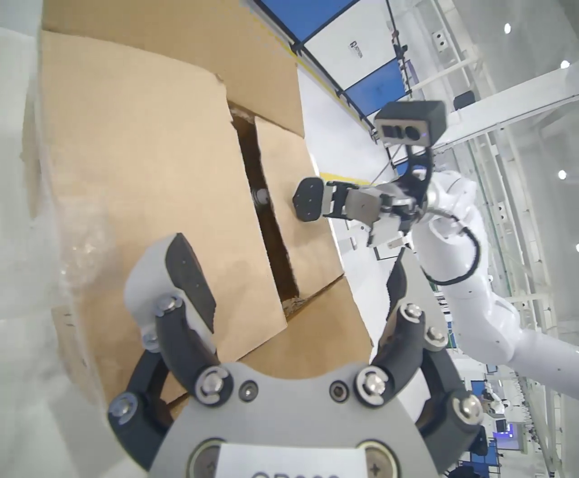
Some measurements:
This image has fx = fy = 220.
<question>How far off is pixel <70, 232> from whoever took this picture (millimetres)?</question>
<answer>Maybe 104 millimetres.</answer>
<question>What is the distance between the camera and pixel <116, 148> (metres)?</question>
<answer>Depth: 0.129 metres.</answer>
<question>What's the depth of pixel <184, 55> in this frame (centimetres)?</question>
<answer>Its depth is about 18.1 centimetres.</answer>
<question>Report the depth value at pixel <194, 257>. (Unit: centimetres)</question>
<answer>Around 10.9 centimetres.</answer>
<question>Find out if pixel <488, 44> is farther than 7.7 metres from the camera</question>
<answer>no</answer>
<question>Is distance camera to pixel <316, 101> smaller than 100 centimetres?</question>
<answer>no</answer>
